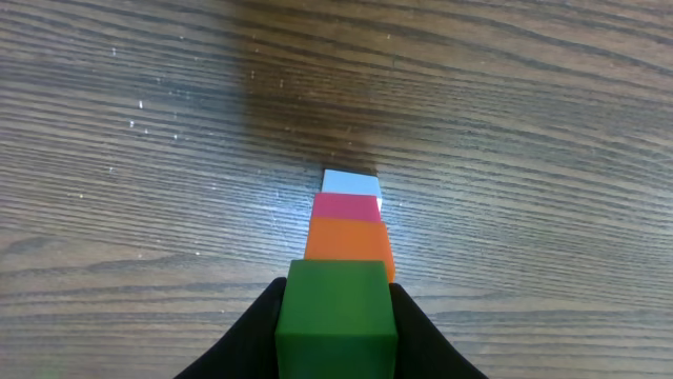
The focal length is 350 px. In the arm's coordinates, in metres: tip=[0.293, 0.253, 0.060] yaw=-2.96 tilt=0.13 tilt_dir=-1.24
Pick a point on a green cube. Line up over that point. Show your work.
Green cube: at (337, 314)
Going straight down, the gripper lands at: (336, 298)
Gap right in the picture ≈ 0.001 m
Gap up in the picture ≈ 0.011 m, after correcting for the viewing angle (in raw pixels, the point is below the landing spot)
Picture right, in the arm's axes = (cos(yaw), sin(yaw)) = (cos(-2.96), sin(-2.96)) = (-0.984, -0.181)
Picture up, in the arm's axes = (-sin(yaw), cos(yaw)) = (0.181, -0.984)
Move = gap right × picture right + gap up × picture up = 0.001 × (-0.984, -0.181) + 0.011 × (0.181, -0.984) = (0.001, -0.011) m
New position = tip + move = (0.293, 0.253) + (0.001, -0.011) = (0.294, 0.242) m
Distance to move = √(0.001² + (-0.011)²) = 0.011 m
Already lined up (within 0.02 m)? 0.011 < 0.02, so yes
